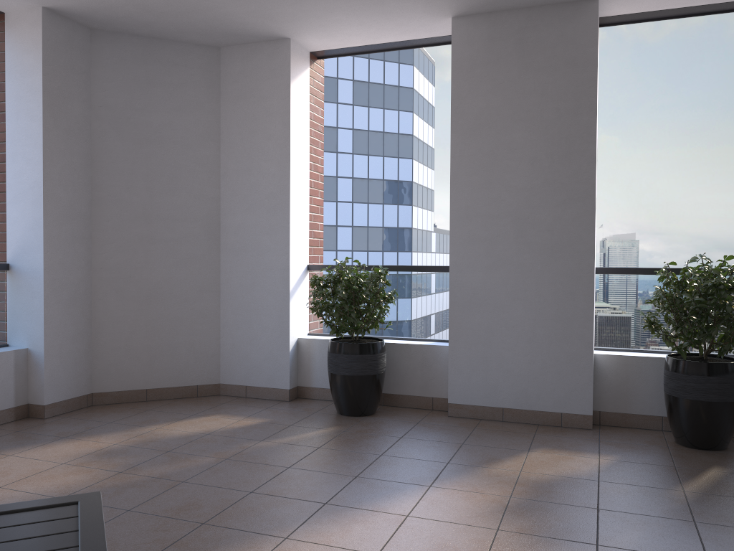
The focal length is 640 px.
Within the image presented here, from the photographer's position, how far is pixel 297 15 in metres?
4.58

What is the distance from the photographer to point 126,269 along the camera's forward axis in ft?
16.4

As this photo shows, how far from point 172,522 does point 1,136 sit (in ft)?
10.9

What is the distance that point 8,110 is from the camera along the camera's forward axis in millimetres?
4572

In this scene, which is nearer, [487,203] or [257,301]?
[487,203]

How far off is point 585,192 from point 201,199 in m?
3.00

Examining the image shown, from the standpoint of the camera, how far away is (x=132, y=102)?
5004 millimetres

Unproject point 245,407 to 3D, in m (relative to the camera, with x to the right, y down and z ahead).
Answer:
(-0.94, 1.02, 4.93)

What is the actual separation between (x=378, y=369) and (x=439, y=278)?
91cm

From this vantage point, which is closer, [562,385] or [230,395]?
[562,385]

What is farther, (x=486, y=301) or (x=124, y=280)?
(x=124, y=280)

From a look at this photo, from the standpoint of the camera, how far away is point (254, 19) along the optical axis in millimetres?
4651

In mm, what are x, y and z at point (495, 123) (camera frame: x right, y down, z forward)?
(911, -1079, 4503)

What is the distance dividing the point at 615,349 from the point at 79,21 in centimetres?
461

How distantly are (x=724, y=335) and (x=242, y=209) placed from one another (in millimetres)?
3608

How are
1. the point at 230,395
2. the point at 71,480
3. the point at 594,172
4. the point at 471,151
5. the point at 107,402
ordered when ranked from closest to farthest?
1. the point at 71,480
2. the point at 594,172
3. the point at 471,151
4. the point at 107,402
5. the point at 230,395

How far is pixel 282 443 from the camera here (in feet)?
13.0

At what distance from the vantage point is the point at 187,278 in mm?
5210

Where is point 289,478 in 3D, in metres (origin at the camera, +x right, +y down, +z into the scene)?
(-0.41, 1.06, 3.32)

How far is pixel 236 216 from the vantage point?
526 centimetres

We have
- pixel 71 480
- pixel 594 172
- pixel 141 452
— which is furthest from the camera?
pixel 594 172

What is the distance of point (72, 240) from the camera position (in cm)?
473

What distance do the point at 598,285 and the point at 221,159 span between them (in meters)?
3.15
